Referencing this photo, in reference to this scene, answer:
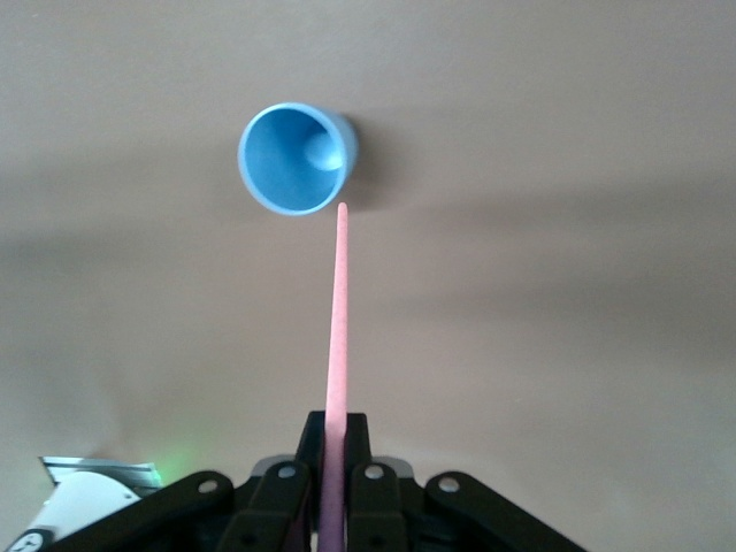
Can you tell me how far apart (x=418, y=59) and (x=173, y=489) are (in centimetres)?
36.8

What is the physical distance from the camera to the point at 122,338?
1.829 ft

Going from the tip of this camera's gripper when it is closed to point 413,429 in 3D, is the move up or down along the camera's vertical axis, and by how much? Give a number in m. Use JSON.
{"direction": "down", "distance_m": 0.124}

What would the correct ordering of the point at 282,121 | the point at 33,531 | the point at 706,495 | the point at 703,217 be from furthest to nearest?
the point at 33,531 > the point at 706,495 > the point at 703,217 > the point at 282,121

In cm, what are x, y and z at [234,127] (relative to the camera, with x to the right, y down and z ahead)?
(-13.1, -14.5, 42.6)

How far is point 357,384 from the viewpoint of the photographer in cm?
52.5

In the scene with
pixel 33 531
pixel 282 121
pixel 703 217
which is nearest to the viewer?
pixel 282 121

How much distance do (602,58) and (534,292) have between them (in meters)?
0.211

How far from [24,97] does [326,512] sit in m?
0.534

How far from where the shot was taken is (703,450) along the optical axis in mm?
482

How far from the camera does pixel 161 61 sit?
1.353 feet

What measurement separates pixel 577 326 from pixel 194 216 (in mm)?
413

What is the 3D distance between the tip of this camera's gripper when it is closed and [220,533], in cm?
6.3

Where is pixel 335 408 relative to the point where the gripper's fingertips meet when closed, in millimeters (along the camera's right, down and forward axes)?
(-1, -16, -16)

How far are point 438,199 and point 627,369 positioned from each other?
26.7cm

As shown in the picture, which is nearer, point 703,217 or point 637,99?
point 637,99

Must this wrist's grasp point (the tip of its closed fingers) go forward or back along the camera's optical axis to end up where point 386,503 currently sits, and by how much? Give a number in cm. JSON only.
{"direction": "back", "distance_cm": 6.0}

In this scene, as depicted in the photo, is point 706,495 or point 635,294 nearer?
point 635,294

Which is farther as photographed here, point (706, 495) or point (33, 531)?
point (33, 531)

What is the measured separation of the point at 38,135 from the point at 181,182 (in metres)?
0.162

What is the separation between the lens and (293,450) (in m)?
0.586

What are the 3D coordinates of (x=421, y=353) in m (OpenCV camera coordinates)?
(0.056, 0.084, 0.493)

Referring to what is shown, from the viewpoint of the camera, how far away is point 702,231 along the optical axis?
1.285 feet

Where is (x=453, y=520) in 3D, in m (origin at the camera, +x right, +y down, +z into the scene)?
(0.019, 0.055, 0.100)

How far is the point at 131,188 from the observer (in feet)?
1.544

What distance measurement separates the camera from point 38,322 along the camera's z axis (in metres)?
0.570

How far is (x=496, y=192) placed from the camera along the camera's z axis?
0.409 metres
